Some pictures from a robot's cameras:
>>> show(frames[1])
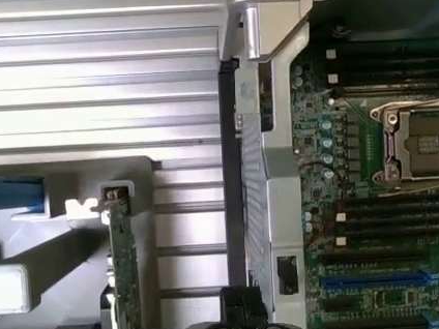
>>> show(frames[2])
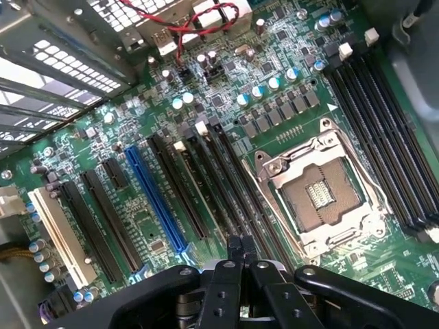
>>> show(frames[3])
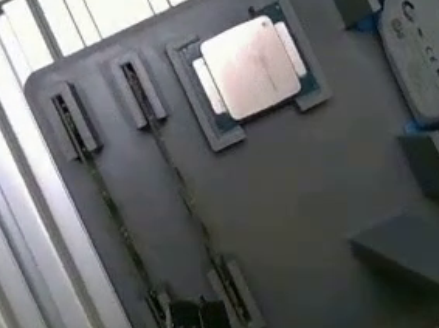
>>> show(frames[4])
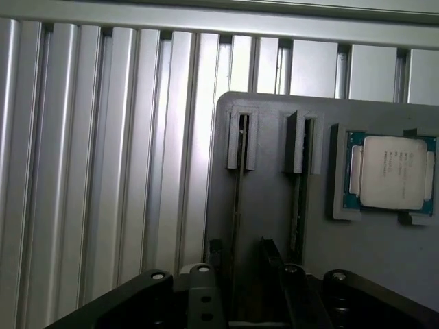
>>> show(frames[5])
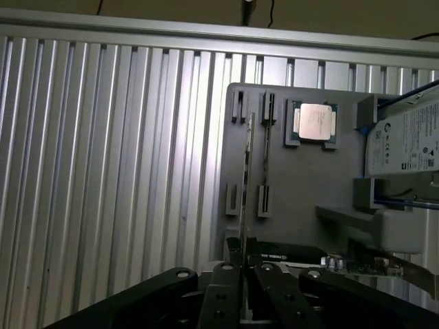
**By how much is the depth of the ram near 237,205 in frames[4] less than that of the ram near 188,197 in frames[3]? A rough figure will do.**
0.14 m

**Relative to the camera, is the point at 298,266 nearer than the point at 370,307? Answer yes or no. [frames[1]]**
yes

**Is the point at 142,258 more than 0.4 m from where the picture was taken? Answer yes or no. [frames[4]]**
no

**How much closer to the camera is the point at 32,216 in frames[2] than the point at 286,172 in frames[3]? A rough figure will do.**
0.10 m

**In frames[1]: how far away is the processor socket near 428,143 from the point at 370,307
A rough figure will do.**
roughly 0.15 m

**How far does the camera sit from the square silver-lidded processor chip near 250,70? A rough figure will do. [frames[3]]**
roughly 0.30 m

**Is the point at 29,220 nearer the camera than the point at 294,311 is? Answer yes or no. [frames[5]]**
no

